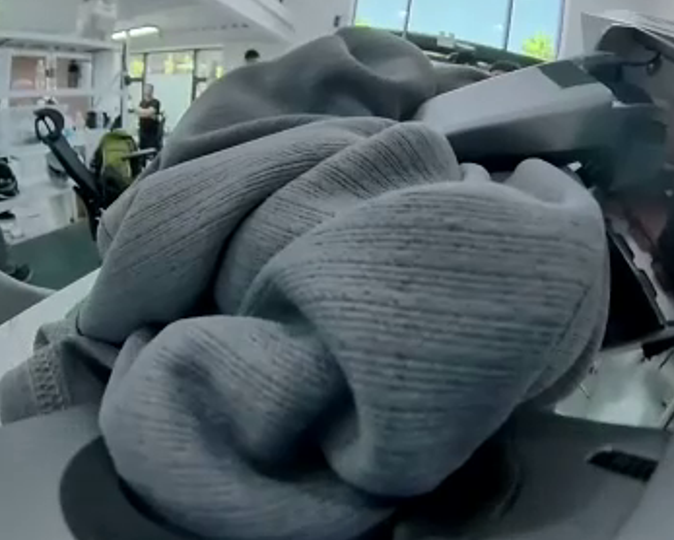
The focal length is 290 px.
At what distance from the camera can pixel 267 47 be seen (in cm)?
435.0

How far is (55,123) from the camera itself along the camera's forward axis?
0.957 m

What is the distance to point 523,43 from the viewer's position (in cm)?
374.6

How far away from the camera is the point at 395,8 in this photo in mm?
3858

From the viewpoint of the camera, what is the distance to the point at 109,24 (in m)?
1.535

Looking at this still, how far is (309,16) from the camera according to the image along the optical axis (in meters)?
3.936

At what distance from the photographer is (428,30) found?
395.0 cm

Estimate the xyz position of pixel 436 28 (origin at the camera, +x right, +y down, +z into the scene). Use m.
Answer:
(1.817, -3.956, 3.913)

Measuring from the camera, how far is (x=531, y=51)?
3.777 meters

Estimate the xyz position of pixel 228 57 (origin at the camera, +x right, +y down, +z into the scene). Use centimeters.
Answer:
(-200.1, -408.3, 448.2)

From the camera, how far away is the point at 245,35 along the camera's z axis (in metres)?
4.249
